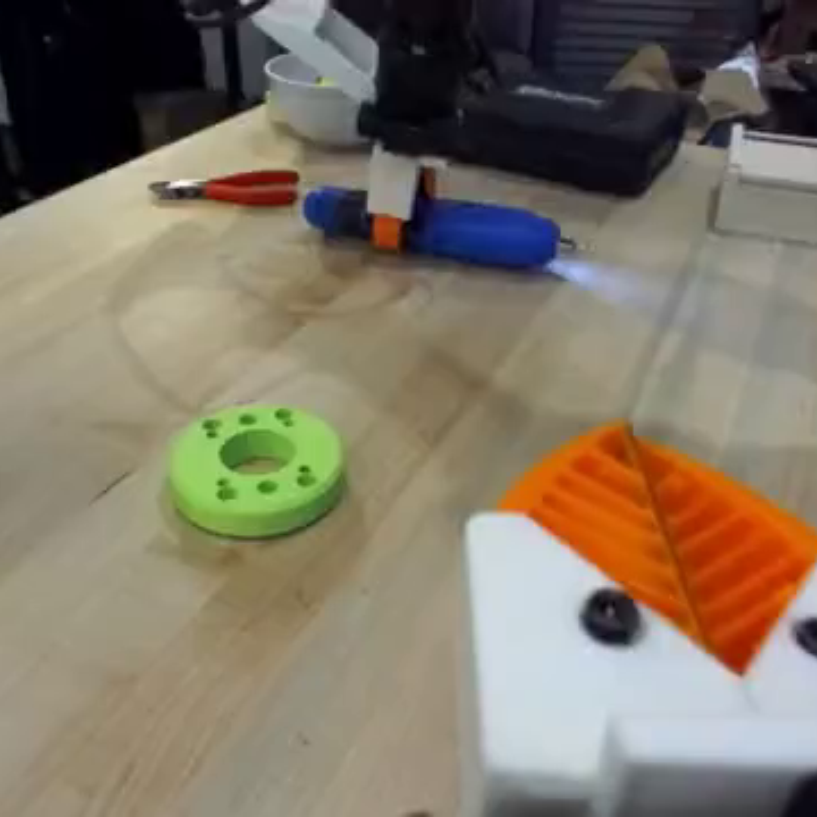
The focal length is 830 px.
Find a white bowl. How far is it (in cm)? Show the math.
Pixel: (309, 105)
Edge pixels: (266, 71), (361, 142)
Size in pixels = √((361 - 266)² + (142 - 71)²) = 119 px
True size ≈ 11.3 cm
Depth = focal length × true size / size in pixels = 830 × 11.3 / 119 = 78.8 cm
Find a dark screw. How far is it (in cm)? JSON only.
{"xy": [602, 625], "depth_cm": 11.2}
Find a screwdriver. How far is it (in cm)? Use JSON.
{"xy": [461, 230], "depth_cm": 63.8}
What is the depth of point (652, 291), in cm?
62.7
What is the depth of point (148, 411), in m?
0.480
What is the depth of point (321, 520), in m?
0.413
